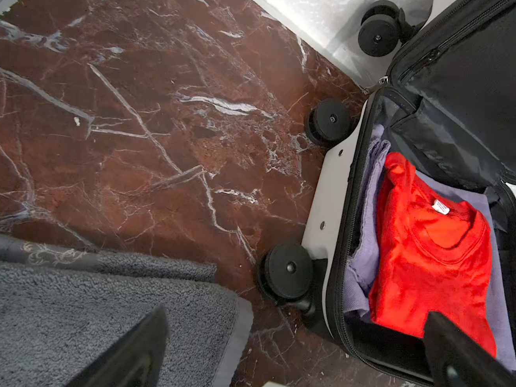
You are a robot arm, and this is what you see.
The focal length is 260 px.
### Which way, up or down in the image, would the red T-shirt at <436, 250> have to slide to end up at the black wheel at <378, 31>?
Up

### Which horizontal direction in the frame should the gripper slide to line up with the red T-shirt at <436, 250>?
Right

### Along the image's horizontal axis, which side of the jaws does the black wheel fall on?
Right

